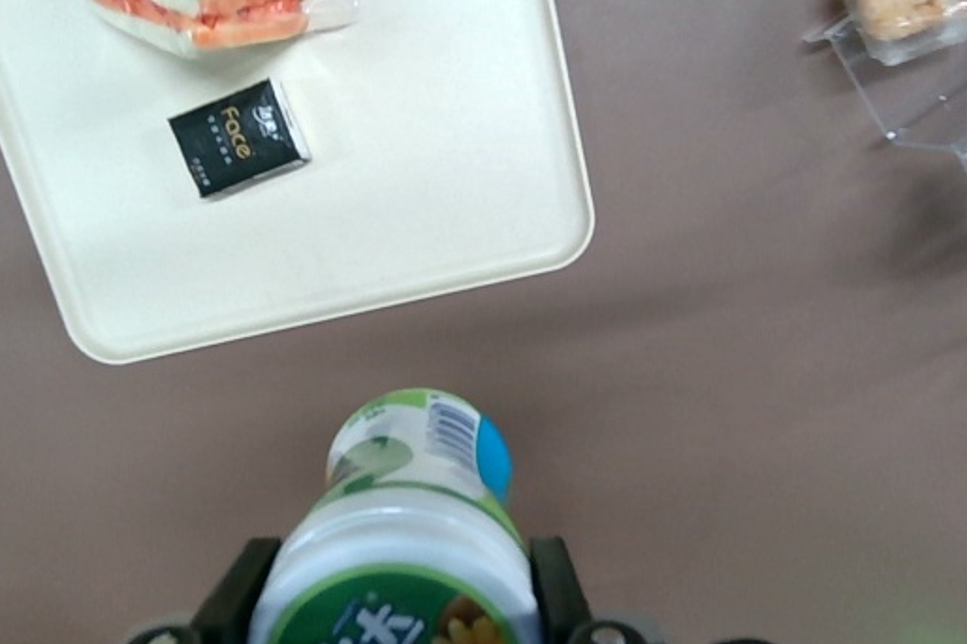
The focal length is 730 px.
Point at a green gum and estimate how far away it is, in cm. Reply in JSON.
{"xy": [399, 616], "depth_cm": 12.3}
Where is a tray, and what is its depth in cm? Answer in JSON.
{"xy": [411, 144], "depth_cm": 48.2}
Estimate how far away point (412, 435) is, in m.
0.17
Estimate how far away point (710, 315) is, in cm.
50.0
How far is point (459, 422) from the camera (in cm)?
18.7
